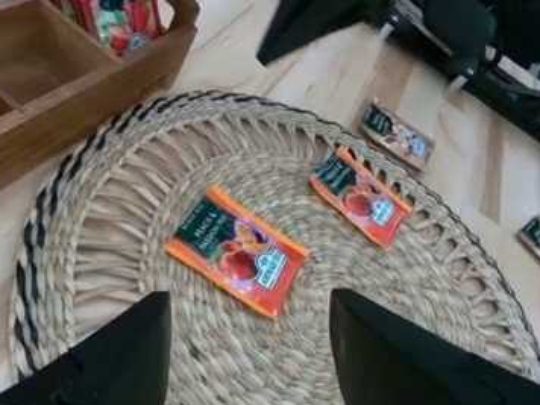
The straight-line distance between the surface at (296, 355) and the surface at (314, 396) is 2.4 centimeters.
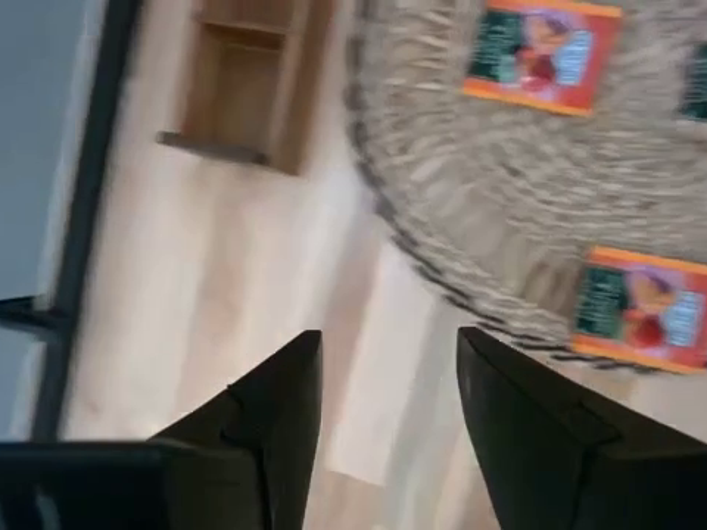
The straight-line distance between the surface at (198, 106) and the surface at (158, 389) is 21.2 centimeters.
